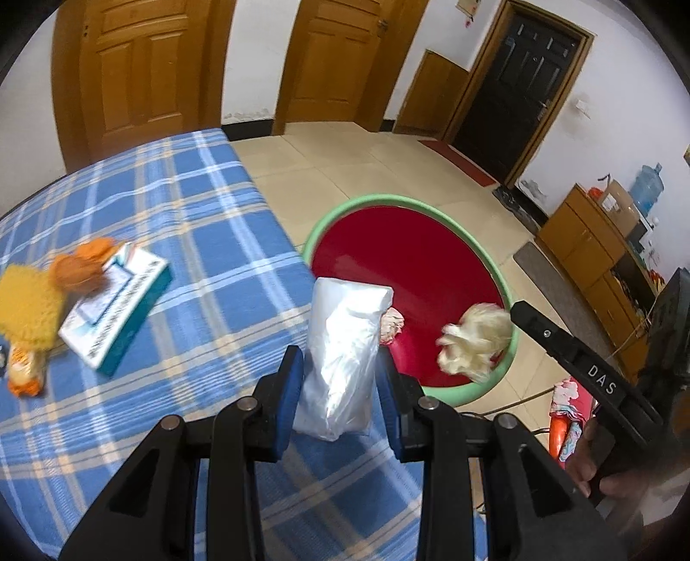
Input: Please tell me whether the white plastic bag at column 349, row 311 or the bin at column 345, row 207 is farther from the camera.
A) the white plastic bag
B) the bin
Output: B
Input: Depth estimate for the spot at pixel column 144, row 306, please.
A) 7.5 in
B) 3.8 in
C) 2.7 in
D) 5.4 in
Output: D
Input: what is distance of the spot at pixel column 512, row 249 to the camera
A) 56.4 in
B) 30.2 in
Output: A
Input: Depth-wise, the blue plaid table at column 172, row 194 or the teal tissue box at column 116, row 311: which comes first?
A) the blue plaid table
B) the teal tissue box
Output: B
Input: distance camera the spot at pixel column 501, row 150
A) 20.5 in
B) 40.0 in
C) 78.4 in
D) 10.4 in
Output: C
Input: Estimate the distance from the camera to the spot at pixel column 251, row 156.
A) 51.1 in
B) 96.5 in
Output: A
